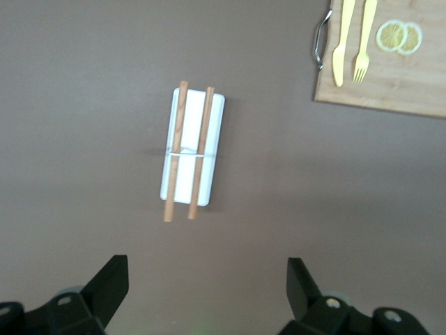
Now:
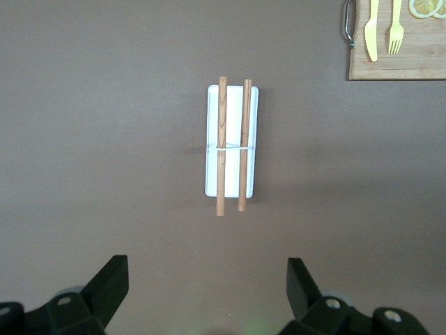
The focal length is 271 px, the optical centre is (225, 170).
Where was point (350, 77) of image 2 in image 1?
[316, 98]
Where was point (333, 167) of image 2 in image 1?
[291, 184]
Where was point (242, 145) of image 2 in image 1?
[198, 152]
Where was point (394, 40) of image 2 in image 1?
[360, 69]
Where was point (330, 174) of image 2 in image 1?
[287, 190]
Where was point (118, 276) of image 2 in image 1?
on the gripper
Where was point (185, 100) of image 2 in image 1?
[150, 99]
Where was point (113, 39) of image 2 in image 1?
[81, 27]
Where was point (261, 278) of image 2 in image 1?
[209, 287]
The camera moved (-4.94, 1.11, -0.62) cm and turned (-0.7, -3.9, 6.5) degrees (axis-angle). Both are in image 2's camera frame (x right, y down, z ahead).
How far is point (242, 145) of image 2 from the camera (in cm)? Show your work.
Same point in image 1: (198, 152)
Lens distortion: small
With the camera's turn undone = (198, 152) rotated by (0.7, 3.9, -6.5) degrees = (214, 151)
Disparity in x = 214 - 242 = -28 px
Pixels from centre = 214 - 225 = -11 px
Depth = (focal length * move right - pixels from centre * move ahead) / disparity = (271 * (-4.94) - (-11) * (-0.62)) / (-28) = (-1338.74 - 6.82) / (-28) = -1345.56 / (-28) = 48.1 cm
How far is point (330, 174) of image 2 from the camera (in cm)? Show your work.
Same point in image 1: (287, 190)
Lens distortion: small
With the camera's turn undone = (287, 190) rotated by (0.7, 3.9, -6.5) degrees = (308, 179)
Disparity in x = 308 - 330 = -22 px
Pixels from centre = 308 - 225 = 83 px
Depth = (focal length * move right - pixels from centre * move ahead) / disparity = (271 * (-4.94) - 83 * (-0.62)) / (-22) = (-1338.74 - (-51.46)) / (-22) = -1287.28 / (-22) = 58.5 cm
